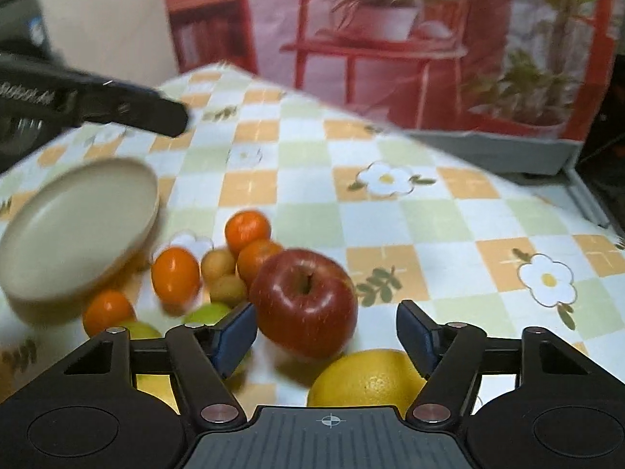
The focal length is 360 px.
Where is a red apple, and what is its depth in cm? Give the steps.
Pixel: (301, 294)
Edges: (256, 276), (354, 329)
Size in the image = sqrt((354 - 256)^2 + (329 - 276)^2) = 111 px
True size: about 6.4 cm
Depth = focal length * true size / size in the image = 360 * 6.4 / 111 = 20.8 cm
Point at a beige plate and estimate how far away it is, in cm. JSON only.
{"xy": [84, 224], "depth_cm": 30.8}
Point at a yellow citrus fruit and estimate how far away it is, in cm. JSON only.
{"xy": [368, 376], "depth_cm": 15.9}
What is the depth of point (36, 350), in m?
0.21
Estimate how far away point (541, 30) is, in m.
0.73
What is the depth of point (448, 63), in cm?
82.6
